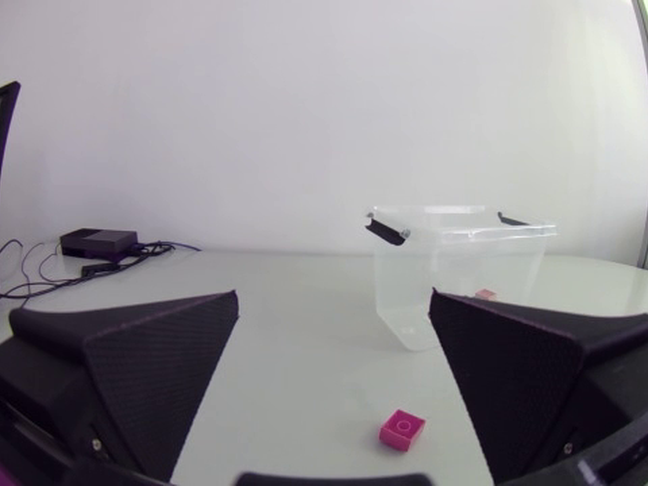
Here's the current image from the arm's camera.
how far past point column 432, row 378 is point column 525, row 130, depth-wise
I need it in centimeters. The gap is 39.4 cm.
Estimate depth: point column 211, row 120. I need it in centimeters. It's roughly 72.8 cm from the lens.
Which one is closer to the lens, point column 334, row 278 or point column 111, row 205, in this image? That's point column 334, row 278.
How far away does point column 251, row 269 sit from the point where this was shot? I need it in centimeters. Depth: 69.0 cm.
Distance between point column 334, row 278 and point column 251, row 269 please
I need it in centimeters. Straight line: 19.1 cm.
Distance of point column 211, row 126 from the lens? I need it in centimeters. Approximately 73.1 cm.
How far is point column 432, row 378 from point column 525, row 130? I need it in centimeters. Just about 79.4 cm.
